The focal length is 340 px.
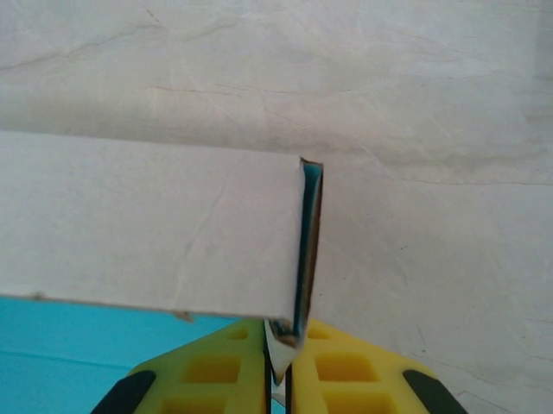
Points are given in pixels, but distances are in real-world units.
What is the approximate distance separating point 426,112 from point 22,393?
26.2 centimetres

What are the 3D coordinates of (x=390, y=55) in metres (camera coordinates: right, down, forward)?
(0.078, -0.101, 0.223)

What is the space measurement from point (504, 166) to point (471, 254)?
5.8 centimetres

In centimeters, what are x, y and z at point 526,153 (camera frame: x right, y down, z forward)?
(14.3, -3.0, 18.9)

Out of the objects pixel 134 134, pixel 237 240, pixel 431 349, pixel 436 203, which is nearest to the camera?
pixel 237 240

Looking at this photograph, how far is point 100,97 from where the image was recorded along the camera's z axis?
229 mm

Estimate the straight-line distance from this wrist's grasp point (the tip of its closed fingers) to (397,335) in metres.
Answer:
0.09

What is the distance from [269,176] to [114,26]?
10.41 inches

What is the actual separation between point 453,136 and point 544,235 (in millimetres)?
69

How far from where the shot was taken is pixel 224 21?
0.25 meters

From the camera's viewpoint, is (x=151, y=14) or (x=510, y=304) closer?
(x=510, y=304)

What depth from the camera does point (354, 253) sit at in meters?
0.17

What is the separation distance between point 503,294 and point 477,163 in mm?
72

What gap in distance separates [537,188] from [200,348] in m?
0.20

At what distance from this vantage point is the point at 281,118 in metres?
0.21

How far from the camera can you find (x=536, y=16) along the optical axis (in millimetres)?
225

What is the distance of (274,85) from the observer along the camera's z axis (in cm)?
22.1

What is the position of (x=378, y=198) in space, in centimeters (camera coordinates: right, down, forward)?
(5.8, -0.5, 18.6)

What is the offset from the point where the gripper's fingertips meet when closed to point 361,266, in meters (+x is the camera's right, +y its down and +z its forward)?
(0.044, -0.006, 0.080)

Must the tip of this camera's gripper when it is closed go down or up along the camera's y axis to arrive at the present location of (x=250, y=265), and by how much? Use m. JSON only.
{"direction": "up", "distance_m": 0.026}

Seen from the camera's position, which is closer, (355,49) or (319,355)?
(319,355)

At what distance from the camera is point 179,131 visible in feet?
0.70

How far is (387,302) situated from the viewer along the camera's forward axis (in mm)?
165

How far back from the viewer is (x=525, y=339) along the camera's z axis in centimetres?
15.4

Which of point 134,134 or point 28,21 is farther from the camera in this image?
point 28,21

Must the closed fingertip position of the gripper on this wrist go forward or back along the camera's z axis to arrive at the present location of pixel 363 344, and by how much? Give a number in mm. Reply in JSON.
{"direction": "back", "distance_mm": 21}

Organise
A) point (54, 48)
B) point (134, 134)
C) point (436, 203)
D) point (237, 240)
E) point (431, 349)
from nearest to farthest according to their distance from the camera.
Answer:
point (237, 240) → point (431, 349) → point (436, 203) → point (134, 134) → point (54, 48)
